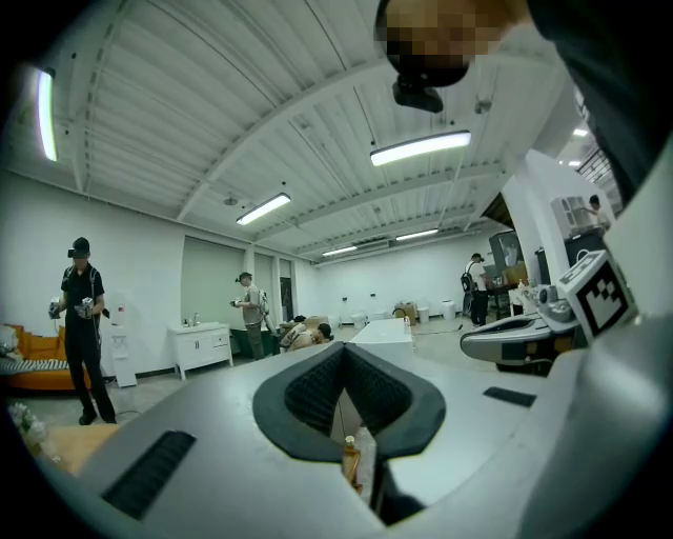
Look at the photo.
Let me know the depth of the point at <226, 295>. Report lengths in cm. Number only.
306
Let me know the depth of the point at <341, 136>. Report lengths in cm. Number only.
150
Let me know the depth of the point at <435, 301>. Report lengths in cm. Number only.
452
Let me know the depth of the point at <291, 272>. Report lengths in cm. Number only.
520
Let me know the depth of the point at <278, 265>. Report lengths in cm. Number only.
461
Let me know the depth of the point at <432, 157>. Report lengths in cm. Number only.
183
